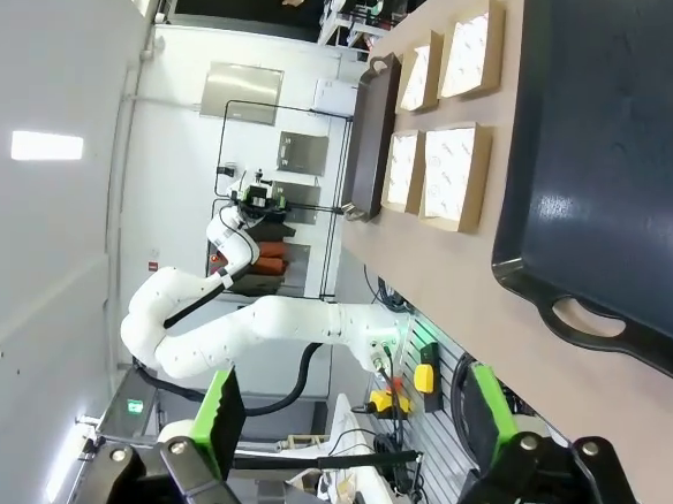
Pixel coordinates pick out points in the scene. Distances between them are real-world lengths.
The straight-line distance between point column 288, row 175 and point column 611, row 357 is 166.8 inches.
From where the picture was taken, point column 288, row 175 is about 171.7 inches away.
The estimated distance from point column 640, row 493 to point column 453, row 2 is 29.2 inches.
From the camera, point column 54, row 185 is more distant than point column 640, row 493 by 88.0 inches.
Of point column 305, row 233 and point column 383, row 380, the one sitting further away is point column 305, row 233.
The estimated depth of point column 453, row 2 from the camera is 24.5 inches.
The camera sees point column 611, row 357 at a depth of 11.3 inches.
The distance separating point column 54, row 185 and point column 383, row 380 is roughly 104.8 inches.
